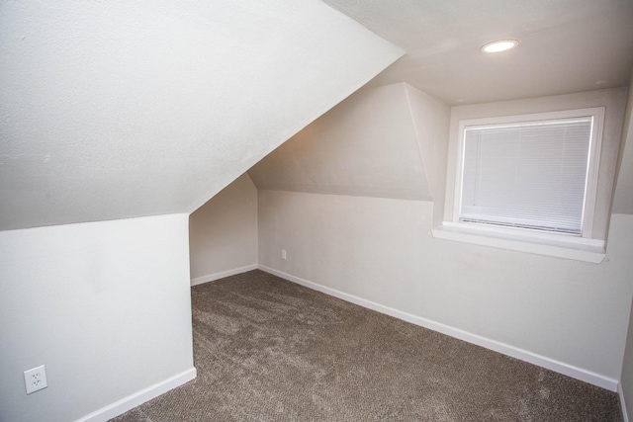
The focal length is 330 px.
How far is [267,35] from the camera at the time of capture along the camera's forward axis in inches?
47.9

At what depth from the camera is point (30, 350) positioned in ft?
5.20

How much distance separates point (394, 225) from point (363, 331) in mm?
1008

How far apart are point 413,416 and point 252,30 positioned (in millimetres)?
2115

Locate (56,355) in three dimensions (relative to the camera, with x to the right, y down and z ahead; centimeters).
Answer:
(-132, 73, 167)

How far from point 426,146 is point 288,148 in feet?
4.61

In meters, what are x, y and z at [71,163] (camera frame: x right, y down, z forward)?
(-0.97, -0.19, 1.30)

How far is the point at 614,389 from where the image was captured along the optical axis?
2.12 meters

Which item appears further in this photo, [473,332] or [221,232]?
[221,232]

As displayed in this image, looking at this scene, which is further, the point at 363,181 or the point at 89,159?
the point at 363,181

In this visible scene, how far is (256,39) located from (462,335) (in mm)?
2718

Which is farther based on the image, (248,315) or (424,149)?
(248,315)

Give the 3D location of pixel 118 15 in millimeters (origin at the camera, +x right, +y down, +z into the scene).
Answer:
(-548, -542, 906)

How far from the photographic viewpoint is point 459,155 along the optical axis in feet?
9.82

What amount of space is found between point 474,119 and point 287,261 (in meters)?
2.65

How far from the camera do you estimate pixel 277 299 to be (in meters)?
3.55

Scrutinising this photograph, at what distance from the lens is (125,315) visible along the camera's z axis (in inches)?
74.1

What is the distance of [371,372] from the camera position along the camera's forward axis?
2283 millimetres

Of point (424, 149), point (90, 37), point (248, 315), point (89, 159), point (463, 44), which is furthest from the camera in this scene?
point (248, 315)

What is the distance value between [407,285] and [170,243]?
2116 millimetres

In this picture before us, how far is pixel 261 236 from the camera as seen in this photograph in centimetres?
456

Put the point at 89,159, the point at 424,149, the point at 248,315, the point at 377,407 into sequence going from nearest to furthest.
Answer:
the point at 89,159 < the point at 377,407 < the point at 424,149 < the point at 248,315

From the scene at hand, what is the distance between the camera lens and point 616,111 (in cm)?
225
